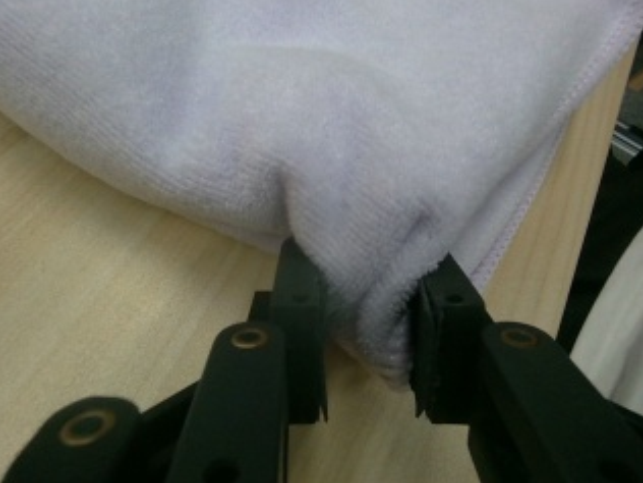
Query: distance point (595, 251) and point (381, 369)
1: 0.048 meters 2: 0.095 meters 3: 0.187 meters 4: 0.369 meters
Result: 3: 0.187 meters
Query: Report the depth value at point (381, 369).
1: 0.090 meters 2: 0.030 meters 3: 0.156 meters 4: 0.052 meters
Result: 1: 0.090 meters
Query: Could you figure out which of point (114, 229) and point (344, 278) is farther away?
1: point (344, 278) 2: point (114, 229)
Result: 2: point (114, 229)
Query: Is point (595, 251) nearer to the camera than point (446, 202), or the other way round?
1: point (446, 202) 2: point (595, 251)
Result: 1: point (446, 202)
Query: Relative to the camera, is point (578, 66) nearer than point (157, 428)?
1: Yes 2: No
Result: 2: No
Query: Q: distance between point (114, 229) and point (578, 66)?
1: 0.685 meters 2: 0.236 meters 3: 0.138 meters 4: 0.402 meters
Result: 3: 0.138 meters
